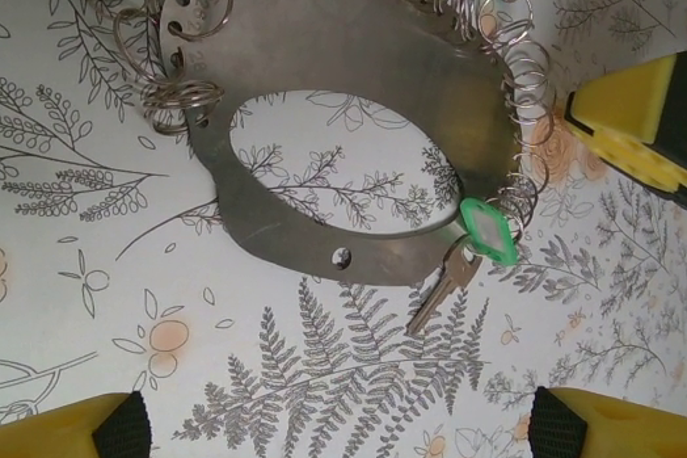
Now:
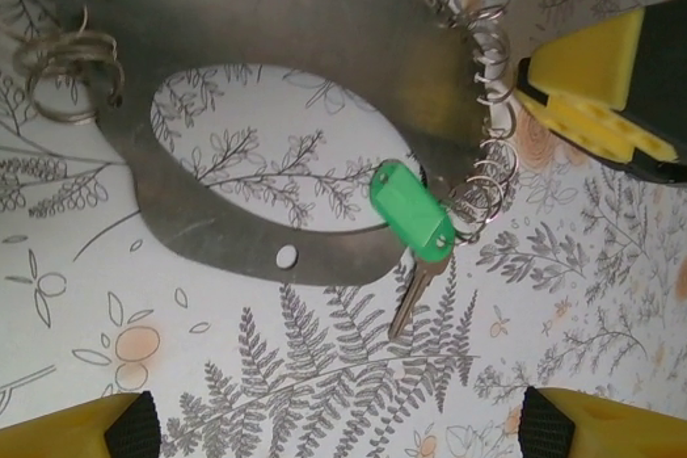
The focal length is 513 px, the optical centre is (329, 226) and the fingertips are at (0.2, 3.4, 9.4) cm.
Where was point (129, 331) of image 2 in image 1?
[161, 324]
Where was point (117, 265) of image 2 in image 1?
[153, 265]
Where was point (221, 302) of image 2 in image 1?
[245, 301]
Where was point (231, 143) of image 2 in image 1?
[257, 158]
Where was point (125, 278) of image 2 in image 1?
[159, 277]
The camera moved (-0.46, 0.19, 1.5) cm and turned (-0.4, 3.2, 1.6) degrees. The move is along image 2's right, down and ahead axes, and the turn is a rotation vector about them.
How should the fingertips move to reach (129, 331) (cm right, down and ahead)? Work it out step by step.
Same point in image 1: (161, 324)
Lens distortion: small
With the camera's turn undone = (161, 324) rotated by (0.4, -3.2, -1.6) degrees = (132, 327)
Disparity in y = 327 - 331 = -4 px, too small to triangulate
Depth by eye ≈ 14.9 cm
Right of the camera = (x - centre x) × depth / focal length = (129 - 329) × 14.9 / 513 = -5.8 cm
Down from the camera = (y - centre y) × depth / focal length = (331 - 226) × 14.9 / 513 = 3.0 cm
From the fingertips = (right, down, depth) - fingertips = (-5.8, 3.0, 14.9) - (0.2, 3.4, 9.4) = (-6.0, -0.4, 5.5) cm
Between the fingers? no
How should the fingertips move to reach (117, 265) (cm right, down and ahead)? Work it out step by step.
Same point in image 1: (153, 265)
Lens distortion: small
With the camera's turn undone = (153, 265) rotated by (0.4, -3.2, -1.6) degrees = (122, 268)
Disparity in x = 122 - 117 = 5 px, too small to triangulate
Depth by eye ≈ 14.4 cm
Right of the camera = (x - centre x) × depth / focal length = (117 - 329) × 14.4 / 513 = -6.0 cm
Down from the camera = (y - centre y) × depth / focal length = (265 - 226) × 14.4 / 513 = 1.1 cm
From the fingertips = (right, down, depth) - fingertips = (-6.0, 1.1, 14.4) - (0.2, 3.4, 9.4) = (-6.2, -2.3, 5.0) cm
Between the fingers? no
